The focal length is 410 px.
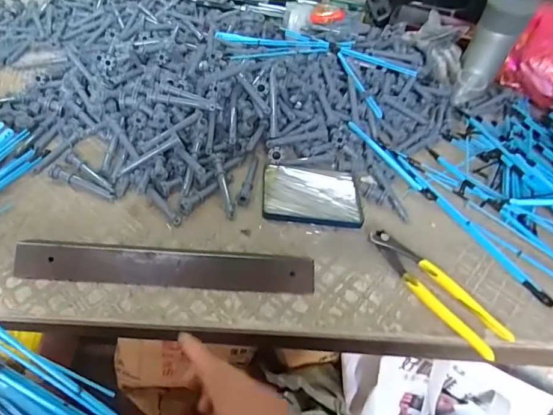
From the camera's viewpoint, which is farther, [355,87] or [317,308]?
[355,87]

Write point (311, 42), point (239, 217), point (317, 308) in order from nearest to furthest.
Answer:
point (317, 308), point (239, 217), point (311, 42)

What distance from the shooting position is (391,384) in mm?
798

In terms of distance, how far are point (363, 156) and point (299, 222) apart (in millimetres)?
168

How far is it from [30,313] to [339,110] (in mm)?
502

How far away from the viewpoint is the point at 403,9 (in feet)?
3.007

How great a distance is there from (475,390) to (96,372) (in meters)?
0.885

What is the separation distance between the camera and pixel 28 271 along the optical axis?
40.8cm

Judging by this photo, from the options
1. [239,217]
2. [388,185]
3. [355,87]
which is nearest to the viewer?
[239,217]

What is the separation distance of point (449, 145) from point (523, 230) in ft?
0.602

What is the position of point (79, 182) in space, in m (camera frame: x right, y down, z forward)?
(-0.256, -0.033, 0.504)

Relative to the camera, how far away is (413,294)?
0.478m

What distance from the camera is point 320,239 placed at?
51.0 cm

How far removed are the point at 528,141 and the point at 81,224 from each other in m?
0.674

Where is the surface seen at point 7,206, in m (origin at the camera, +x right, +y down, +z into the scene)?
(-0.326, -0.001, 0.462)

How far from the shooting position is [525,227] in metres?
0.565

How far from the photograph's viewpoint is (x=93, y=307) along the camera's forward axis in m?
0.404

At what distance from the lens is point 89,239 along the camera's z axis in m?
0.457

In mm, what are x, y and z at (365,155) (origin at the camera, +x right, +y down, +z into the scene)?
(130, -80, 621)

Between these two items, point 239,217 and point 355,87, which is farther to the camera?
point 355,87

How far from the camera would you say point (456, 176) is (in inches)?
23.56

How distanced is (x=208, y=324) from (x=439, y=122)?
0.522 metres

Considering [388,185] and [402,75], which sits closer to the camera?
[388,185]
